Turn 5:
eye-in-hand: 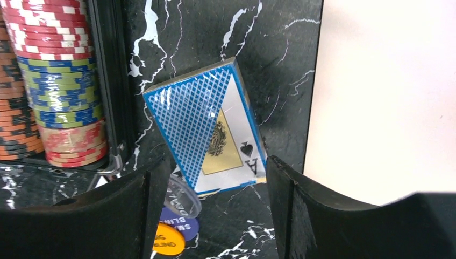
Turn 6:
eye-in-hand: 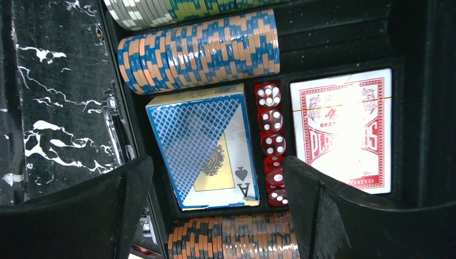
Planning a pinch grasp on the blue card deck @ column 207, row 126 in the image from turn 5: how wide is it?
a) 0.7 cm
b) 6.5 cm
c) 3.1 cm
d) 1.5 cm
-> b)
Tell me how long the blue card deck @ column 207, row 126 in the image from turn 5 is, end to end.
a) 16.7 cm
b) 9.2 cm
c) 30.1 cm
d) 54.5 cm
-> b)
